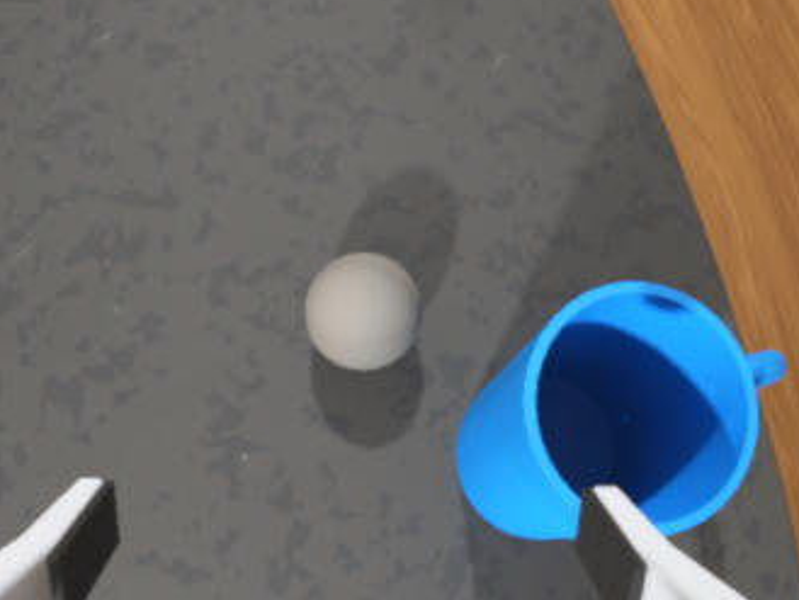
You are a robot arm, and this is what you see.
How big is the sideways gap from the hand to the mug, and which way? In millimetres, please. Roughly is fine. Answer in a sentence. My estimate is 100mm to the right.
How far is the mug from me, looking through this camera? In millimetres, please. Roughly is fine. Tell me briefly. Depth: 288mm.
Does pixel (256, 166) appear on the left or right relative to the tool tip? Tell me briefly. Going by the photo, left.
From the gripper's perspective, how far above or below its aim is the ball? In millimetres, please. Roughly is fine. Tell me briefly. Should be 19mm up.
Which direction along each gripper axis, and how far, to get the fingertips on pixel (299, 557)? In millimetres, please. Roughly is fine. Answer in a sentence. Shift 19mm to the left, 74mm down and 124mm forward.
how far is the ball off the gripper centerline, left or right? In millimetres, please. Roughly is fine. Tell me briefly. Just about 4mm to the right.
How far is the ball from me, looking through this camera? In millimetres, please. Roughly is fine. Answer in a sentence. I'd estimate 267mm.
